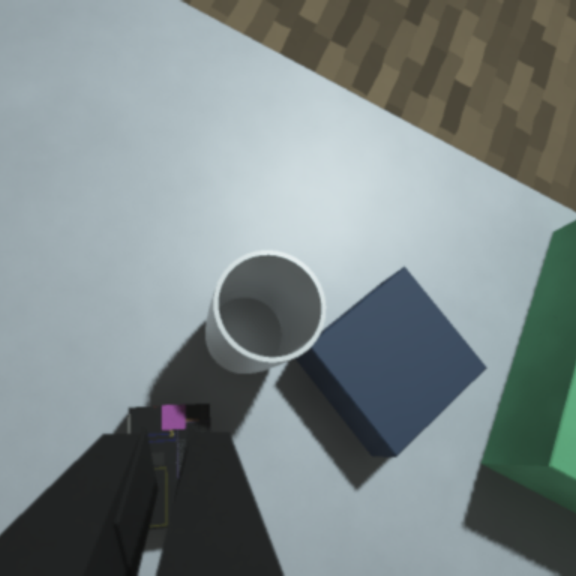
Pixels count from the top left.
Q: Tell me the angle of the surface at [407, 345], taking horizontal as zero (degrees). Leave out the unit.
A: 0
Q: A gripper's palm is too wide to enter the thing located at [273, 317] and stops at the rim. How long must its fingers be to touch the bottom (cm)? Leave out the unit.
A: 6.5
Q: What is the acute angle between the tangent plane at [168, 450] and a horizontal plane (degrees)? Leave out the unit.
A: 0
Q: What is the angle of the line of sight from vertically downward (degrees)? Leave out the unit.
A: 21
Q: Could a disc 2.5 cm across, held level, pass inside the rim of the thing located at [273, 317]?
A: Yes.
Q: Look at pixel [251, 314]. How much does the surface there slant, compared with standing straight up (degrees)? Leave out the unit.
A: 90
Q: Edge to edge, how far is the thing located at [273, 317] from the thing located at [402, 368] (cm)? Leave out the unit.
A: 0.5
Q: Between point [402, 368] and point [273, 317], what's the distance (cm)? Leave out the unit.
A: 7.6
